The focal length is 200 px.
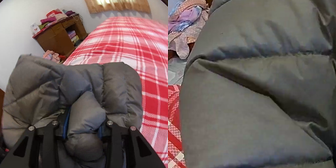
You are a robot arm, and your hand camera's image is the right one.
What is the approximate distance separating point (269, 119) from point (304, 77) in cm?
2.7

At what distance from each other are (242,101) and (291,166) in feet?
0.117

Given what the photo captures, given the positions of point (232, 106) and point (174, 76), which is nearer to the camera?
point (232, 106)

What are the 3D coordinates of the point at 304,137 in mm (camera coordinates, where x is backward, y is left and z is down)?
(-84, -23, 24)

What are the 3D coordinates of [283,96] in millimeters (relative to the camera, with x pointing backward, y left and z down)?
(-91, -15, 6)

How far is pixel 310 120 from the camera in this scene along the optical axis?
0.308 ft

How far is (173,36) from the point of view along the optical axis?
4.408 feet

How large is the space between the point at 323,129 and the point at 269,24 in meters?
0.061

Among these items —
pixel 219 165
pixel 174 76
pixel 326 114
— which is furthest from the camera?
pixel 174 76

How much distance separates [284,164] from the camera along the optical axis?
0.076m

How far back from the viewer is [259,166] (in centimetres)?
7.4

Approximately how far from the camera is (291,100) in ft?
0.301

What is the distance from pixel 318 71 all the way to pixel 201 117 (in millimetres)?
61

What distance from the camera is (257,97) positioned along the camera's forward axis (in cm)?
9.1

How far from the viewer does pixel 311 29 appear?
0.097 meters

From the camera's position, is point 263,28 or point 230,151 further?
point 263,28

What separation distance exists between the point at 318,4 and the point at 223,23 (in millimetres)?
55

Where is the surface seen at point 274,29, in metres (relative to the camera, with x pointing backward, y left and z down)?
(-0.096, -0.011, -0.028)

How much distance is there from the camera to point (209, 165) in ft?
0.244

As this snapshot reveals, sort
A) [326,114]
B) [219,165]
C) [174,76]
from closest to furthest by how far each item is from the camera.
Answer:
[219,165] < [326,114] < [174,76]

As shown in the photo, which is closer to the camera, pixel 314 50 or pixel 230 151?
pixel 230 151

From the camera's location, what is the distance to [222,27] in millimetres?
105

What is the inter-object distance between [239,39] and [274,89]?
3.1 cm
